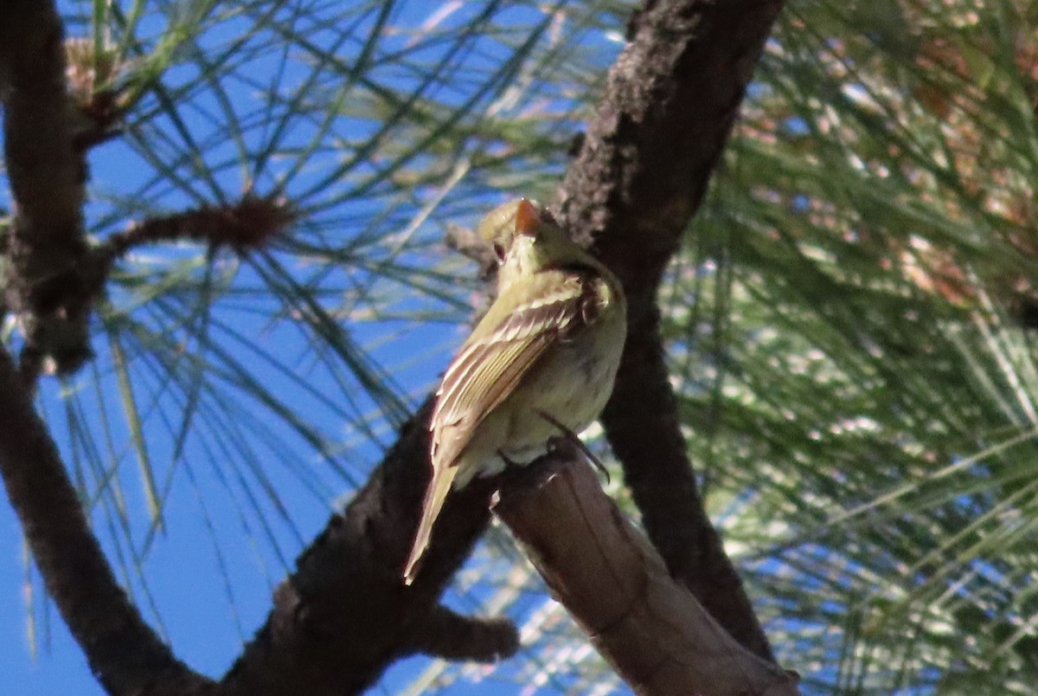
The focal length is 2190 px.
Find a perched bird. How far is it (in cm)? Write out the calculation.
Location: (525, 358)
Endpoints: (410, 583), (575, 246)
Size in pixels = √((575 - 410)² + (583 - 246)²) = 375 px
Actual size ≈ 10.2 cm
Distance from the camera = focal length × actual size / size in pixels = 2190 × 10.2 / 375 = 59.6 cm
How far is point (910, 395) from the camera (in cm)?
67.6
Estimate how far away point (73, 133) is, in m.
0.64
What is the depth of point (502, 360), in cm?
59.3
